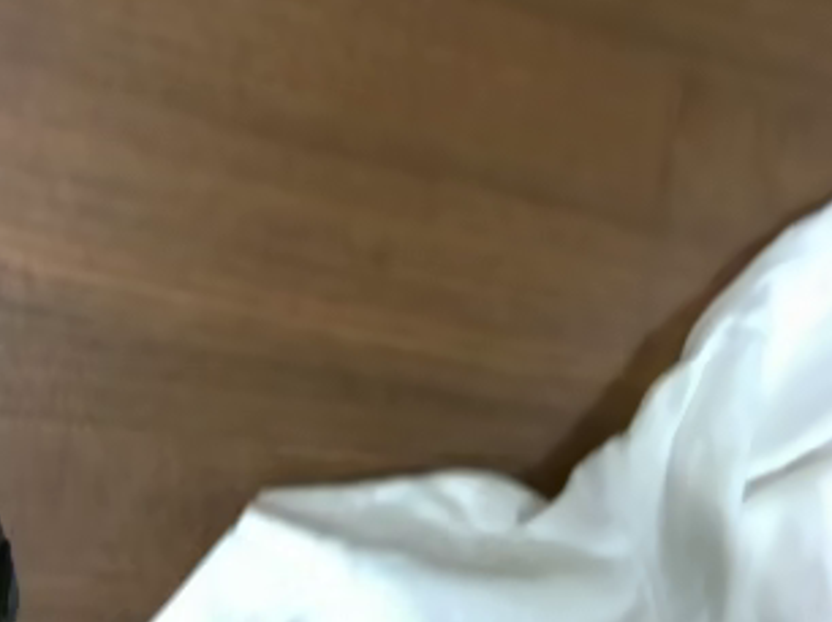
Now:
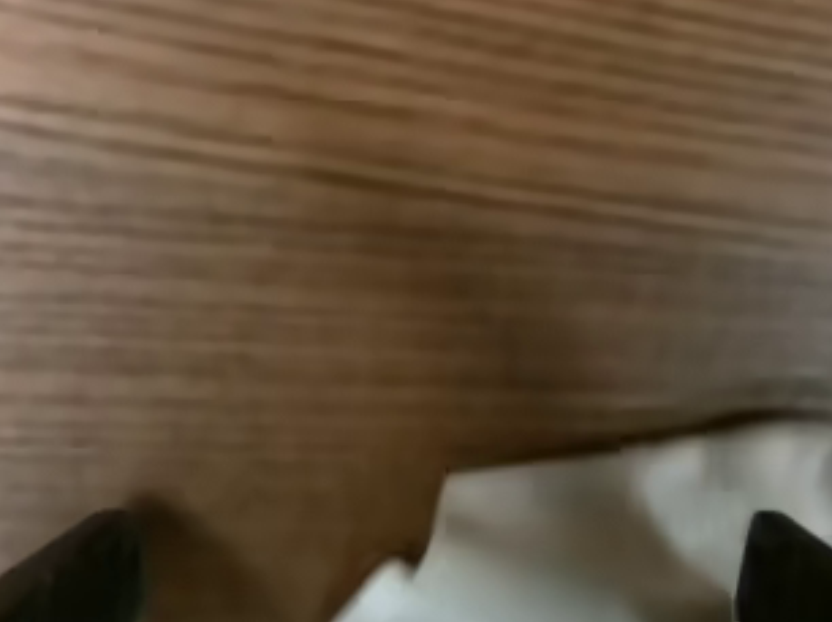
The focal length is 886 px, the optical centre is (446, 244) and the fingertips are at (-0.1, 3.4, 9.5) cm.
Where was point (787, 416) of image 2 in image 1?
[457, 467]
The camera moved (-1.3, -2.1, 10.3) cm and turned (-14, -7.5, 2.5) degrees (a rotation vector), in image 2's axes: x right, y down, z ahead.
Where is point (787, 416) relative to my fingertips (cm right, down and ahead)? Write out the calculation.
In image 1: (457, 467)
Lens distortion: small
Corrected for the turn = (457, 467) rotated by (14, 7.5, -2.5) degrees = (577, 244)
Parallax in x = 577 - 787 = -210 px
Pixels from centre = 577 - 446 = 131 px
Depth = (focal length · move right - pixels from centre · move ahead) / parallax = (886 · (-1.3) - 131 · 10.3) / (-210) = (-1151.8 - 1349.3) / (-210) = -2501.1 / (-210) = 11.9 cm
Right of the camera = (x - centre x) · depth / focal length = (787 - 446) · 11.9 / 886 = 4.6 cm
Down from the camera = (y - centre y) · depth / focal length = (416 - 244) · 11.9 / 886 = 2.3 cm
From the fingertips = (right, down, depth) - fingertips = (4.6, 2.3, 11.9) - (-0.1, 3.4, 9.5) = (4.7, -1.1, 2.4) cm
Is that point where the fingertips would close? no
